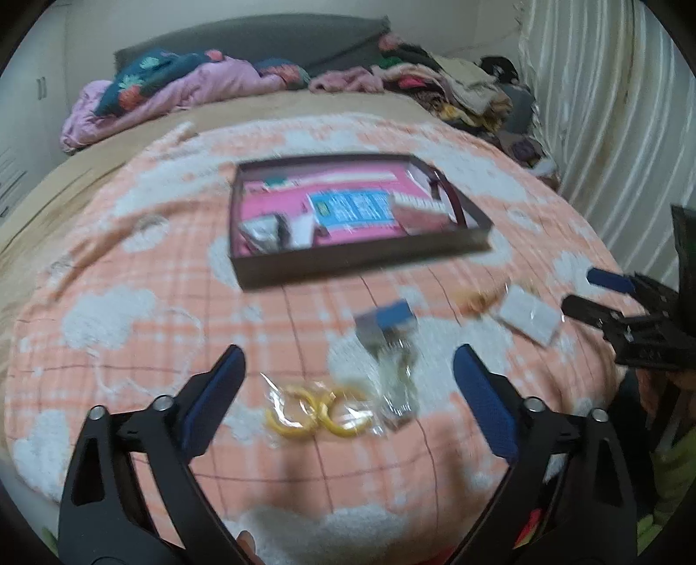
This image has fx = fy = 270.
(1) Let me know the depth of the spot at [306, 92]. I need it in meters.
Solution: 1.152 m
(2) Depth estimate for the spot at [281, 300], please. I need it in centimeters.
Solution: 23.4 cm
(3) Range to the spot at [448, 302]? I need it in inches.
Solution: 9.9 in
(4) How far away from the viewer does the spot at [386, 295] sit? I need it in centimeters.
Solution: 24.8 cm
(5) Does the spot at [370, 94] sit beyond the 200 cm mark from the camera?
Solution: No
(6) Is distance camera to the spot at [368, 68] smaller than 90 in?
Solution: Yes
